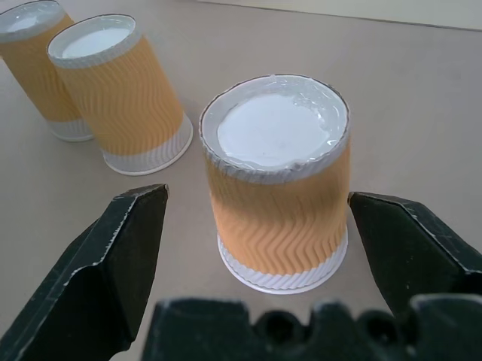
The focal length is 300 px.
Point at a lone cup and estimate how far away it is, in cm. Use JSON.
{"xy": [277, 180], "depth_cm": 9.9}
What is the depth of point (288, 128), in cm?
10.7
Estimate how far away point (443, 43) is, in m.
0.260
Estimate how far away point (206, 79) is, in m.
0.274
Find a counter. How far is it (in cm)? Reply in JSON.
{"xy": [422, 97], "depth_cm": 22.2}
